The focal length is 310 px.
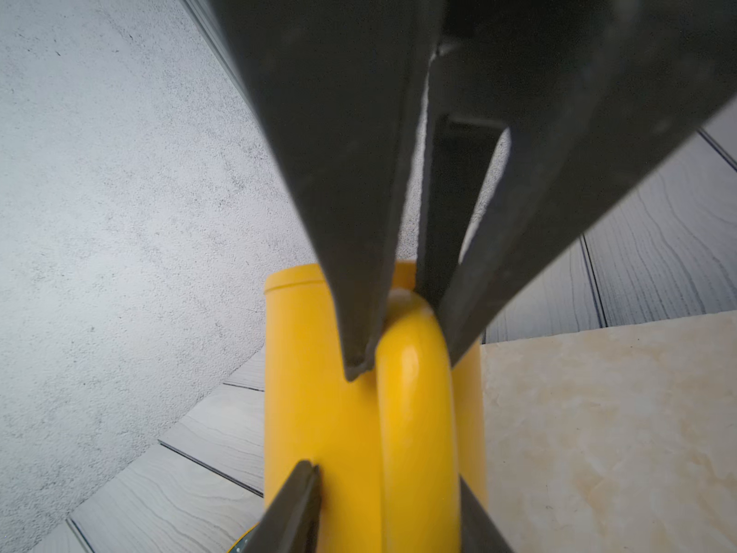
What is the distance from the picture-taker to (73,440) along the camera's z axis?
419 mm

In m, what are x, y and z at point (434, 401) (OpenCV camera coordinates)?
(0.013, 0.024, 0.061)

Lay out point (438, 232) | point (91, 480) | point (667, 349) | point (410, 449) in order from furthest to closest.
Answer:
point (91, 480)
point (667, 349)
point (438, 232)
point (410, 449)

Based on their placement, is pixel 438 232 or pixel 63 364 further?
pixel 63 364

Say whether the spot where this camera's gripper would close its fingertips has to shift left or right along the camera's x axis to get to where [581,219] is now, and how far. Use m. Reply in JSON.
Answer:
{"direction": "right", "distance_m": 0.032}

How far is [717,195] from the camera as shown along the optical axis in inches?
16.12

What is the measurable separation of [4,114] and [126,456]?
0.508 m

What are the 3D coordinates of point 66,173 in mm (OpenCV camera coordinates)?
(-475, -150, 488)

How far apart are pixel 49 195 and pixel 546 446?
760 millimetres

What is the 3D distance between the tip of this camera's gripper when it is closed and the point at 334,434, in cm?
2.1

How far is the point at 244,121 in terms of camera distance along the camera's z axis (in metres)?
0.706

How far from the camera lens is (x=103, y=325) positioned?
1.542 ft

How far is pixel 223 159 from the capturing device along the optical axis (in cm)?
65.6

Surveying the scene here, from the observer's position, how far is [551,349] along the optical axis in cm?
47.6

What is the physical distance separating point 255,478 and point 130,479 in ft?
0.611

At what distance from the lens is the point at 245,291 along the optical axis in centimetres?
62.1

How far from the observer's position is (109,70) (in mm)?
563

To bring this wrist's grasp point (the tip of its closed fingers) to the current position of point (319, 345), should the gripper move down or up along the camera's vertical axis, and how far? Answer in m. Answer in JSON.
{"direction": "up", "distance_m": 0.037}

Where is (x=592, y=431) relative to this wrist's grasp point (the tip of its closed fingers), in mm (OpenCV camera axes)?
(248, 104, 244)

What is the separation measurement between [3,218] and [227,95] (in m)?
0.441

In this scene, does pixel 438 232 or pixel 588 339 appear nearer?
pixel 438 232

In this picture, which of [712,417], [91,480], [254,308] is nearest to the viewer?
[712,417]

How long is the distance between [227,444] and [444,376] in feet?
1.926

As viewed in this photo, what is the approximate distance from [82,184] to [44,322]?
21.0 centimetres

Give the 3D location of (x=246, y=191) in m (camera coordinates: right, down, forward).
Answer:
(-0.262, -0.170, 0.672)

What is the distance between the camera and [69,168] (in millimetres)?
493

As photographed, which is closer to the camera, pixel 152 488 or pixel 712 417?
pixel 712 417
